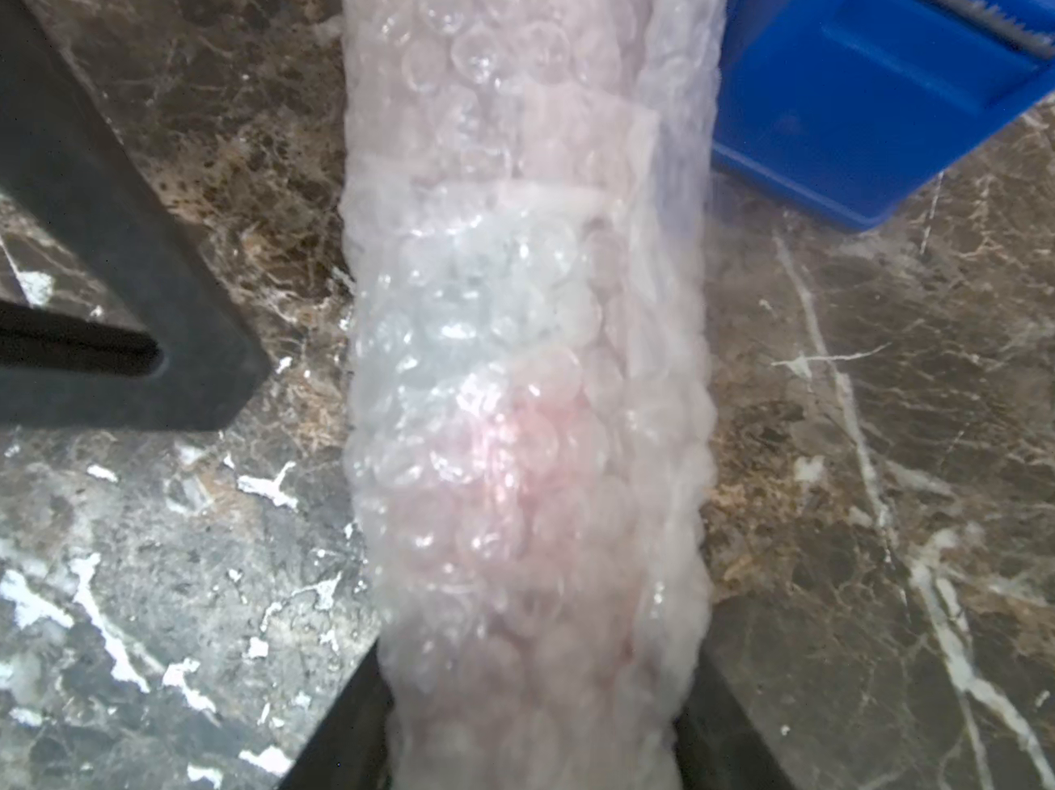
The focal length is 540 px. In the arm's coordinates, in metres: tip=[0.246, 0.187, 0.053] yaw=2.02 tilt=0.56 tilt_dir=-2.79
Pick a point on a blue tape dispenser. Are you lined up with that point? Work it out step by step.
Blue tape dispenser: at (906, 16)
Spot straight below the gripper: (527, 573)
Gap right in the picture: about 0.060 m
Gap up in the picture: about 0.102 m
Picture right, in the arm's axes = (cos(yaw), sin(yaw)) = (cos(2.02), sin(2.02)) = (-0.434, 0.901)
Picture up, in the arm's axes = (-sin(yaw), cos(yaw)) = (-0.901, -0.434)
Move = gap right * picture right + gap up * picture up = 0.060 * (-0.434, 0.901) + 0.102 * (-0.901, -0.434) = (-0.118, 0.010) m
Target = tip + move = (0.246, 0.187) + (-0.118, 0.010) = (0.128, 0.197) m
Distance to move = sqrt((-0.118)^2 + 0.010^2) = 0.118 m
Lined up (within 0.02 m)? 0.118 >= 0.02, so no
